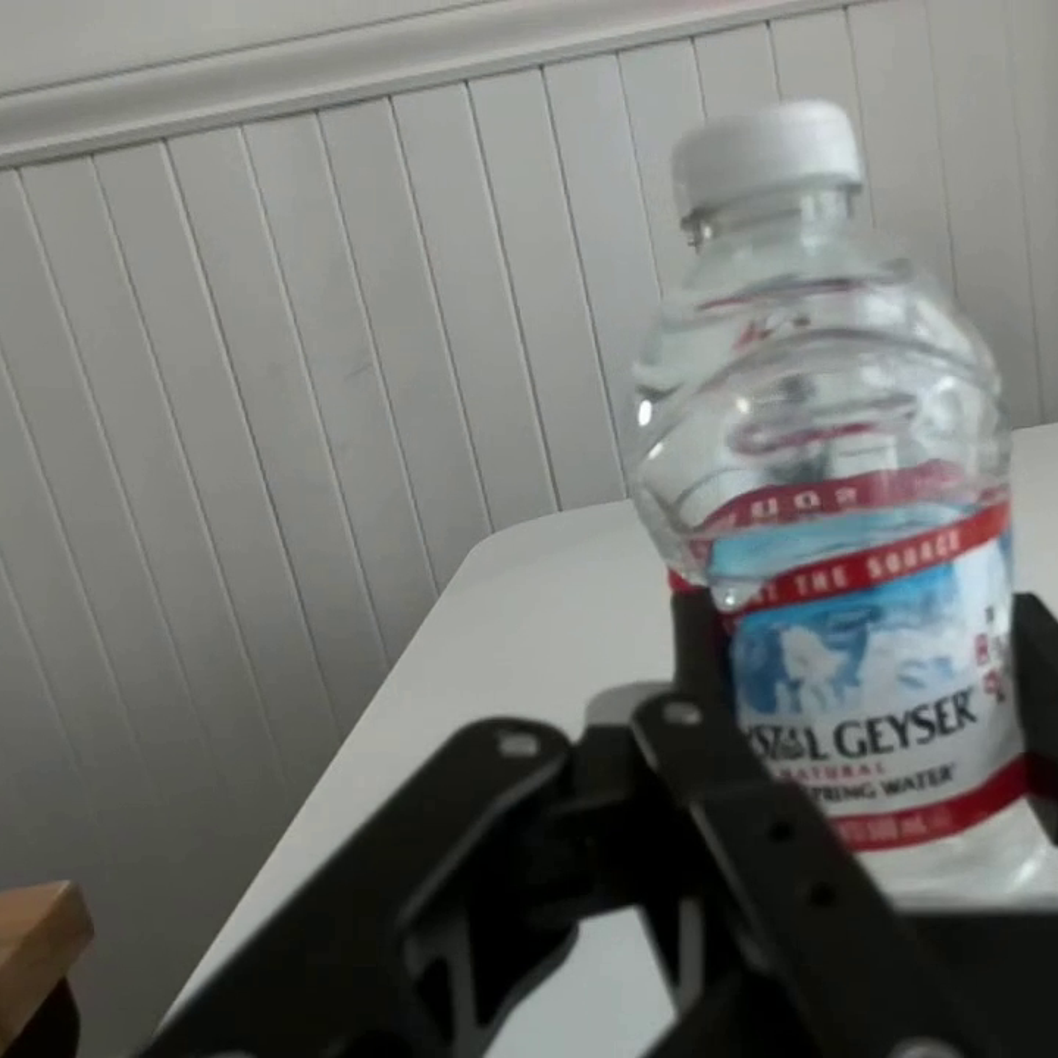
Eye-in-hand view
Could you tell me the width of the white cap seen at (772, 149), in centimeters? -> 1.2 cm, roughly.
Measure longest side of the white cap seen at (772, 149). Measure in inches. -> I'd guess 1.1 in.
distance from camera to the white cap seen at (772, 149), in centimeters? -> It's about 16.0 cm away.
